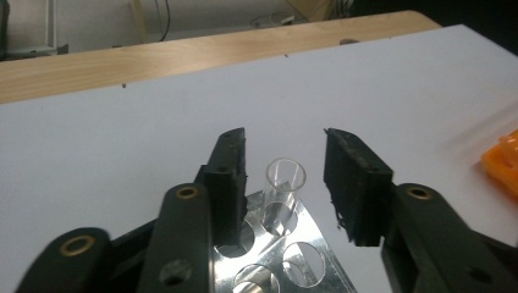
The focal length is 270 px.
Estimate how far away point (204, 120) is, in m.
0.26
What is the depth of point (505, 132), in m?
0.31
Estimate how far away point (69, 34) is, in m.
1.47
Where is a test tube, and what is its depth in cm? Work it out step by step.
Location: (285, 170)
Opposite edges: (262, 192), (296, 199)
Apparent size = √((296 - 262)² + (199 - 192)²) = 35 px
Physical size ≈ 1.3 cm
Depth = focal length × physical size / apparent size = 270 × 1.3 / 35 = 10.0 cm
